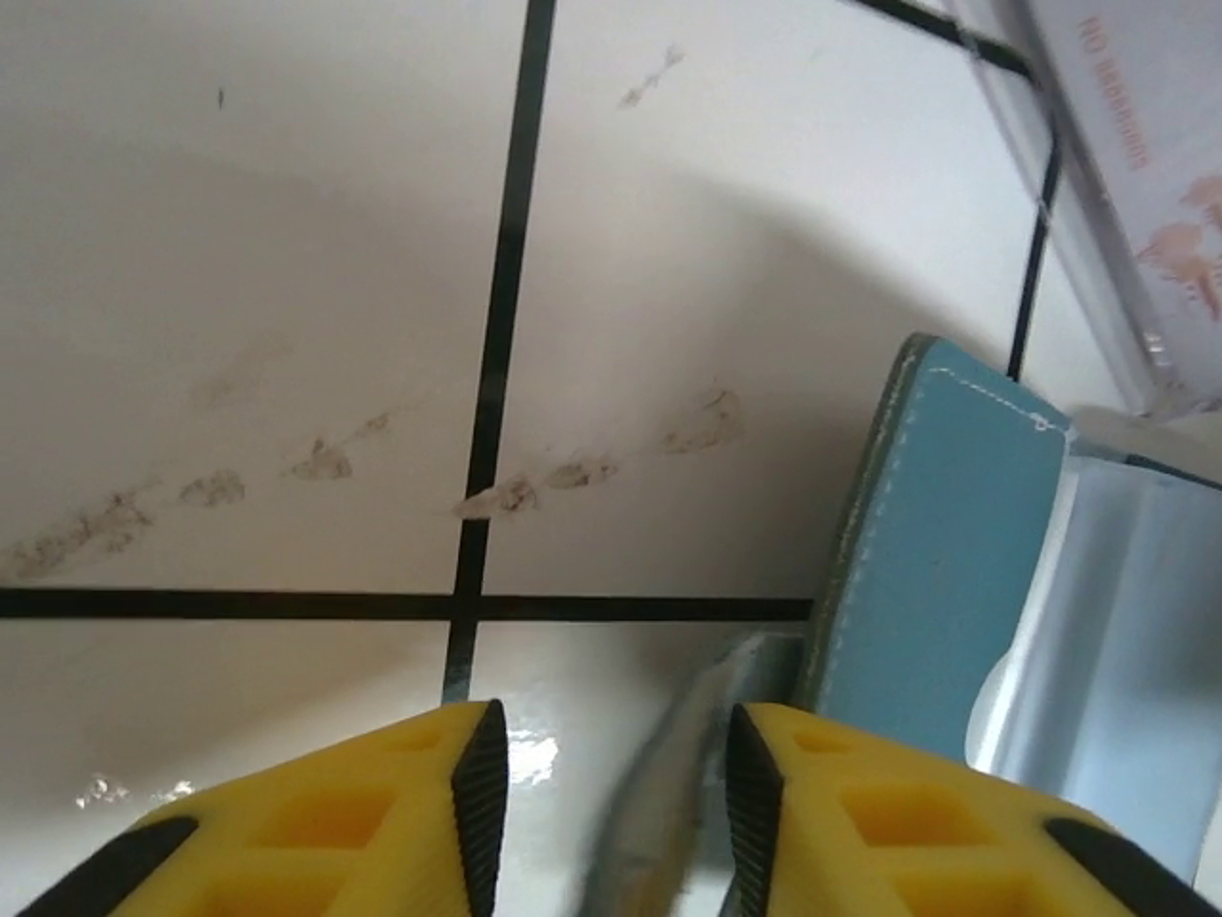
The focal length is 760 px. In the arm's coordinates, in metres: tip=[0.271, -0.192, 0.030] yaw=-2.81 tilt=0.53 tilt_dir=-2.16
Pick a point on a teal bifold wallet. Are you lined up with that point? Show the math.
Teal bifold wallet: pixel (1096, 686)
Going straight down, the gripper lands at: (552, 667)
Offset right in the image: about 0.104 m
Offset up in the image: about -0.016 m
Image right, in the arm's axes = (cos(yaw), sin(yaw)) = (cos(-2.81), sin(-2.81)) = (-0.946, -0.326)
Image up, in the arm's axes = (-sin(yaw), cos(yaw)) = (0.326, -0.946)
Move = offset right * image right + offset up * image up = 0.104 * (-0.946, -0.326) + (-0.016) * (0.326, -0.946) = (-0.104, -0.019) m
Target = tip + move = (0.271, -0.192) + (-0.104, -0.019) = (0.167, -0.211) m
Length of the move = sqrt((-0.104)^2 + (-0.019)^2) = 0.106 m
Lined up (within 0.02 m)? 0.106 >= 0.02, so no
